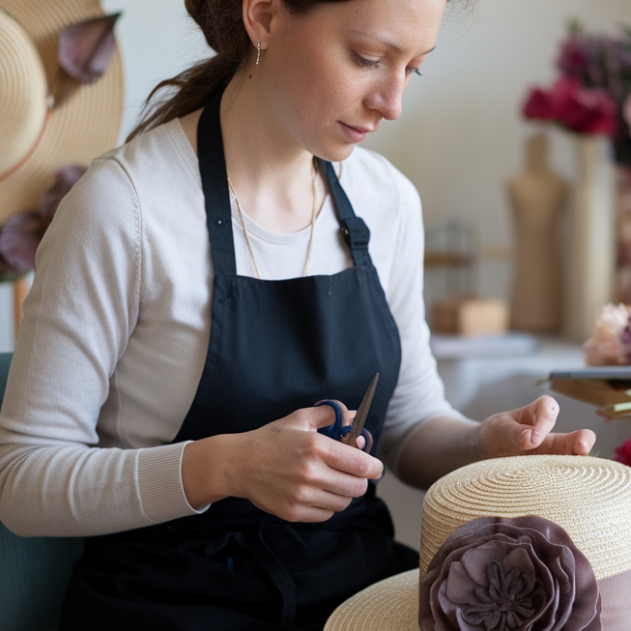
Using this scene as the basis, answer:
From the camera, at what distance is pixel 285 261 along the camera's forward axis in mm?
1132

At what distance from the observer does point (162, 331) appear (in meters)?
1.06

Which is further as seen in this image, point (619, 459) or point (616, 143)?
point (616, 143)

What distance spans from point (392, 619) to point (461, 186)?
1617 mm

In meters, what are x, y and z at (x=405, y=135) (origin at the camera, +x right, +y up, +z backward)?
(0.20, 0.40, -2.36)

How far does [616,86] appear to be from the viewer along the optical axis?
2.18m

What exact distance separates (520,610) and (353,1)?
0.56 metres

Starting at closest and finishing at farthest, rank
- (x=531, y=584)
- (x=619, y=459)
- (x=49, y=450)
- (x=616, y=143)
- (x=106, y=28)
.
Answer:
(x=531, y=584), (x=49, y=450), (x=619, y=459), (x=106, y=28), (x=616, y=143)

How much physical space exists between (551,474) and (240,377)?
0.33m

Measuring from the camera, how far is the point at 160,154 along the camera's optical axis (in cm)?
110

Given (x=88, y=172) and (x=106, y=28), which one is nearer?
(x=88, y=172)

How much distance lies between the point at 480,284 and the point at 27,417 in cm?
163

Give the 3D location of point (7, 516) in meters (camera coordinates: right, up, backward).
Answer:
(-0.29, -0.19, -1.02)

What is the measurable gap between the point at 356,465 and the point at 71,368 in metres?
0.30

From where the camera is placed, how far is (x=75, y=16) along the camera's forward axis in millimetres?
1579

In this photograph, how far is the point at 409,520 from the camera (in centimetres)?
177

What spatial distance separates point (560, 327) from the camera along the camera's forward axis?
2308mm

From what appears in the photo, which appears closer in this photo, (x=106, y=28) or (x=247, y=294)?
(x=247, y=294)

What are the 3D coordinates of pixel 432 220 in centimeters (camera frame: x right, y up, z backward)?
(27, 22, -242)

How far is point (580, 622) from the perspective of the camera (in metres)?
0.78

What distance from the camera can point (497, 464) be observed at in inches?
37.0

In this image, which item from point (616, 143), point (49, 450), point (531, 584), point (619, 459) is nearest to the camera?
point (531, 584)

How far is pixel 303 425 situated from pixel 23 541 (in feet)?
1.25
